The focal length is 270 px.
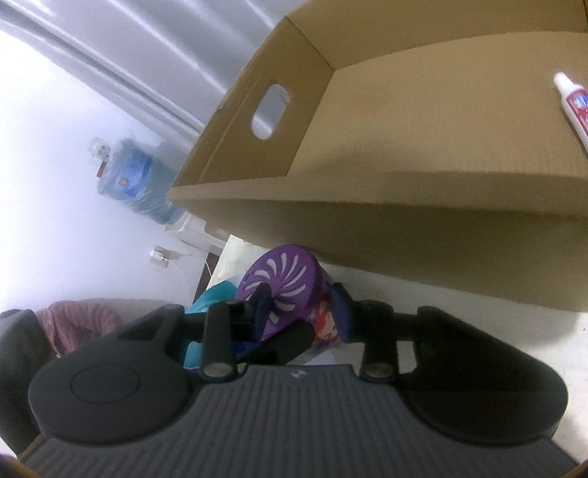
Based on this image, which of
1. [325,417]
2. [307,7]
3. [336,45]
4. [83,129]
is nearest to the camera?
[325,417]

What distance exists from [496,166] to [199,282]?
1.504 m

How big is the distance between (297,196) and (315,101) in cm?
29.7

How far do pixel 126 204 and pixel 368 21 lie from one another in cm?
114.1

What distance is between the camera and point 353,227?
0.109 m

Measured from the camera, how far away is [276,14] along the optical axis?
428mm

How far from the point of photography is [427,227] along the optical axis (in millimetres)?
79

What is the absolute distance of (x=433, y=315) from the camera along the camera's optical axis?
0.271ft

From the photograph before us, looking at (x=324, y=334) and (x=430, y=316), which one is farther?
(x=324, y=334)

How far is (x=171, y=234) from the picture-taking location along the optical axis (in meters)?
1.241

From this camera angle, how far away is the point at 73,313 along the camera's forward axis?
81.3 cm

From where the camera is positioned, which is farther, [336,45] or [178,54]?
[178,54]

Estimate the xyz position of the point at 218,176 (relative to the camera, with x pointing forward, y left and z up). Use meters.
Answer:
(0.266, 0.082, 0.055)

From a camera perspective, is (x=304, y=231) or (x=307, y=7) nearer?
(x=304, y=231)

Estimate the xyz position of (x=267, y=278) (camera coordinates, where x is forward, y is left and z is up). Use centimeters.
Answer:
(16.4, 1.9, -2.9)

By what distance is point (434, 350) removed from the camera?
0.062 metres

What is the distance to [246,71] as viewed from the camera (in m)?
0.272

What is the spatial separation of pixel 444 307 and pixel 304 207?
11.7 centimetres

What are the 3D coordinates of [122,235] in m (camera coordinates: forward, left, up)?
(1.108, 0.832, -0.019)

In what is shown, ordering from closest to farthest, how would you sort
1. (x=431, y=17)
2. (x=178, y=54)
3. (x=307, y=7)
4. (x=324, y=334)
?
1. (x=324, y=334)
2. (x=431, y=17)
3. (x=307, y=7)
4. (x=178, y=54)

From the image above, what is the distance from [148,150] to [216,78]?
0.782 m

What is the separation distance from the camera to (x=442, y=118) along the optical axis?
8.31 inches

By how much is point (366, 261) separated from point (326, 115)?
0.763ft
